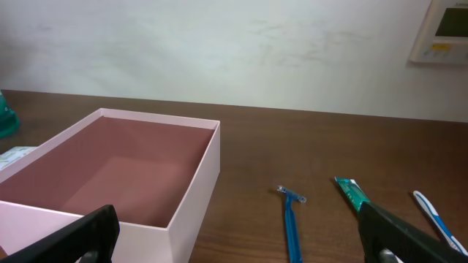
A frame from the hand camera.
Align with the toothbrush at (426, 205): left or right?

right

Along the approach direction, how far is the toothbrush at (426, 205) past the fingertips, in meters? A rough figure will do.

0.18 meters forward.

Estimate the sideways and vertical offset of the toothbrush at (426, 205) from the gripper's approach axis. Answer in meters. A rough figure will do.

0.27 meters right, 0.16 meters down.

